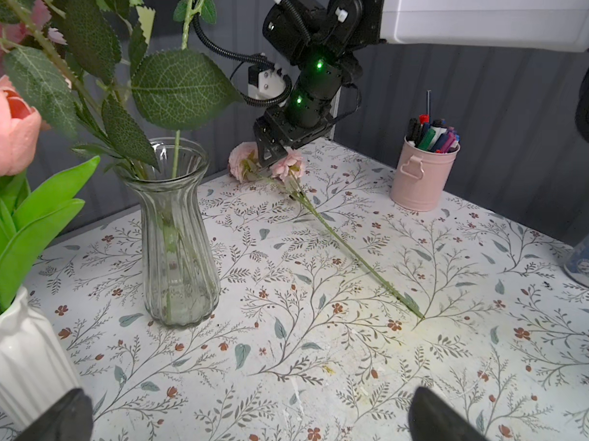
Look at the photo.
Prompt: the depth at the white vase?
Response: Around 0.242 meters.

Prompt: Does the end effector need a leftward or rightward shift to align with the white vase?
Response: Left.

